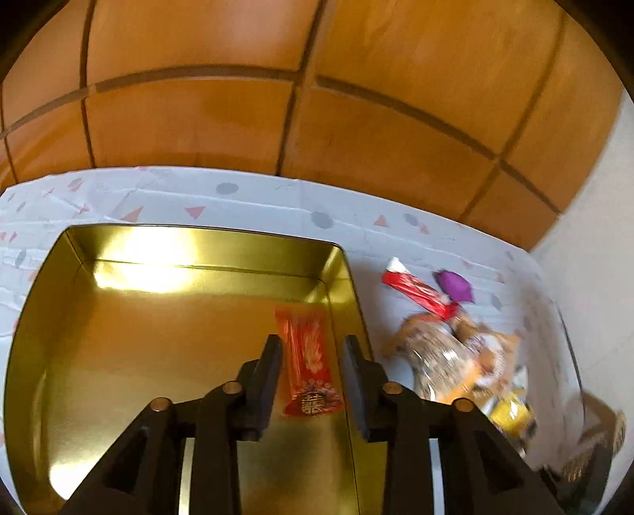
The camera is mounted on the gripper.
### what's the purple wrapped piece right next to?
a red and white packet

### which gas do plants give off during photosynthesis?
oxygen

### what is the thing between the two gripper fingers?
It's a small shiny red packet with gold markings.

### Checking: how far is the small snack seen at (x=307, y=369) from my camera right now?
Maybe 166mm.

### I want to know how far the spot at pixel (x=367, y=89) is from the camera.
Its depth is about 261mm.

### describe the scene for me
A shiny gold tray sits on a pale cloth patterned with small triangles and dots, with black gripper fingers reaching in from the bottom. A pile of assorted wrapped items lies on the cloth to the right. Behind it all is a surface of glossy brown panels.

